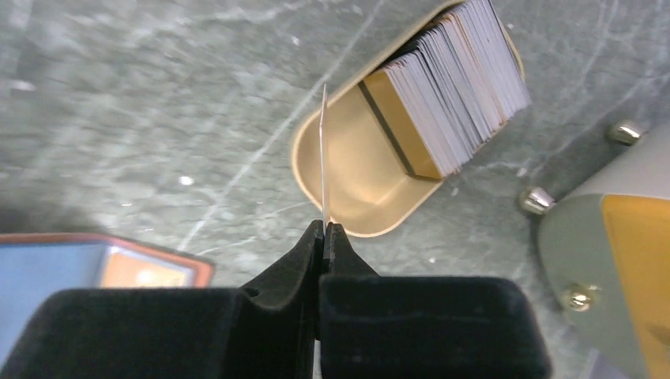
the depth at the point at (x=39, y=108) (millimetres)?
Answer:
220 millimetres
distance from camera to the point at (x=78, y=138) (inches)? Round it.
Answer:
9 inches
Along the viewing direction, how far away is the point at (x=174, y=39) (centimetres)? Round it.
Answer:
23 centimetres
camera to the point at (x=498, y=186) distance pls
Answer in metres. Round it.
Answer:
0.33 metres
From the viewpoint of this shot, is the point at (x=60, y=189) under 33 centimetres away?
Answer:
yes
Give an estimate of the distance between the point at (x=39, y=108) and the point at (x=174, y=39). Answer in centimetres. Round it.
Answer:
10 centimetres
